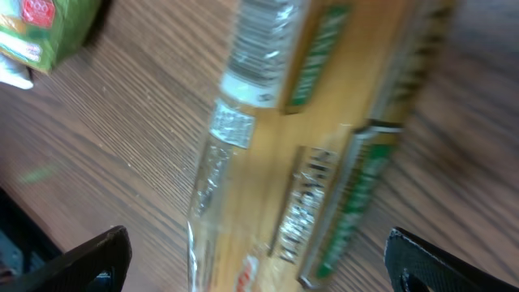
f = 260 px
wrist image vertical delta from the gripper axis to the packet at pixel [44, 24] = up by 0.07 meters
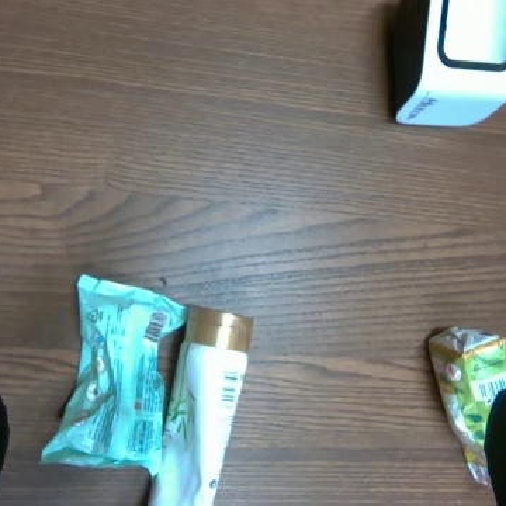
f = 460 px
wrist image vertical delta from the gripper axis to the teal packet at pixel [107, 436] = down by 0.17 meters
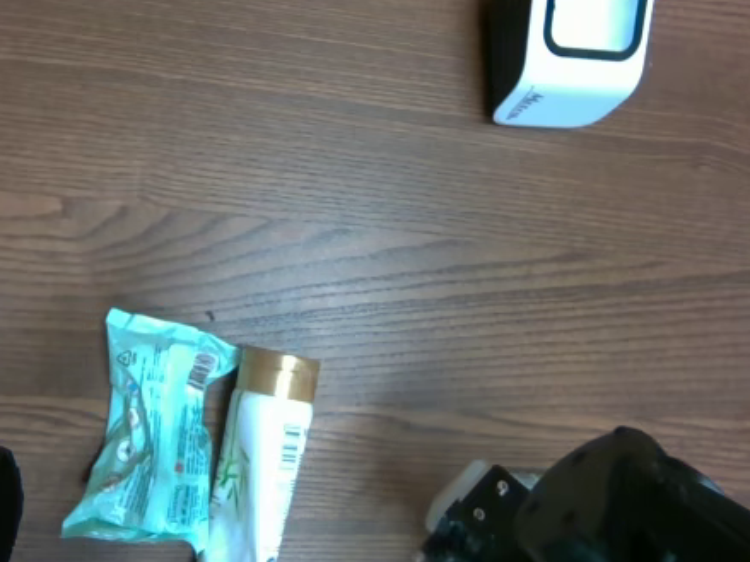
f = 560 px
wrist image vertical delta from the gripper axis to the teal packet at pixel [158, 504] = down by 0.17 meters
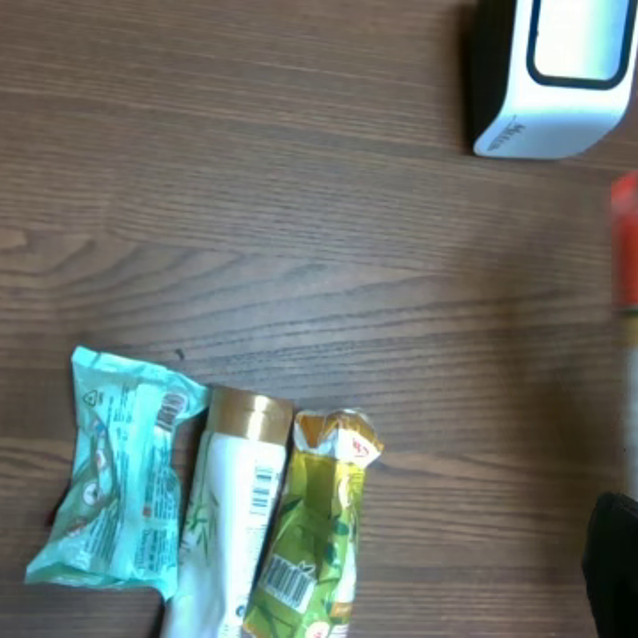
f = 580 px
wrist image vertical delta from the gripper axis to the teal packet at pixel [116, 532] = down by 0.16 meters
